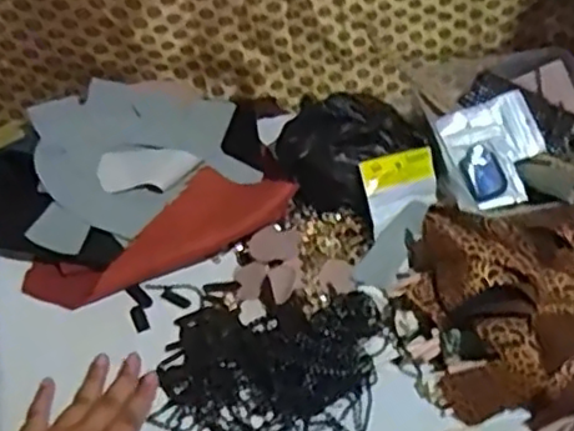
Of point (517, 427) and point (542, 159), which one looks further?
point (542, 159)

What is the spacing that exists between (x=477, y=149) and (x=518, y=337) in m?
0.215

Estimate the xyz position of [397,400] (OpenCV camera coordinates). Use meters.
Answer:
(0.098, 0.164, 0.648)

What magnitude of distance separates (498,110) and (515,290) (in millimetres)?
210

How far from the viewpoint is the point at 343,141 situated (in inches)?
27.82

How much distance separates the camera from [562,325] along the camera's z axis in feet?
1.983

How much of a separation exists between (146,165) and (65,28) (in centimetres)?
18.0

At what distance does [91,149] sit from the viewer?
29.72 inches

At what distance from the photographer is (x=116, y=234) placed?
71.2 centimetres

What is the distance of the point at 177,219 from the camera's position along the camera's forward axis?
0.716 m

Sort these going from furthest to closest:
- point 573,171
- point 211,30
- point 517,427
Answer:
point 211,30, point 573,171, point 517,427

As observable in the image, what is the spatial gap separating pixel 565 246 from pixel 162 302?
1.223 feet

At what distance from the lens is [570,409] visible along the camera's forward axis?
0.629 m

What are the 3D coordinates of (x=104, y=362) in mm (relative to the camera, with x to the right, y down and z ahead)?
(-159, 128, 644)

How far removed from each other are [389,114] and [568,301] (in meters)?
0.257

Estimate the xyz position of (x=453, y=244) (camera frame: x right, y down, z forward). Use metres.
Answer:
(0.150, 0.026, 0.655)

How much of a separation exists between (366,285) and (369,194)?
86 mm

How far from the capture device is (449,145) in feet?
2.432

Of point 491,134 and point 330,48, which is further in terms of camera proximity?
point 330,48

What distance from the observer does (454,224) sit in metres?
0.656

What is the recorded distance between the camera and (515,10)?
847 millimetres

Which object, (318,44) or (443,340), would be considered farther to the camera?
(318,44)

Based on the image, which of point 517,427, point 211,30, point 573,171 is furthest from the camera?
point 211,30
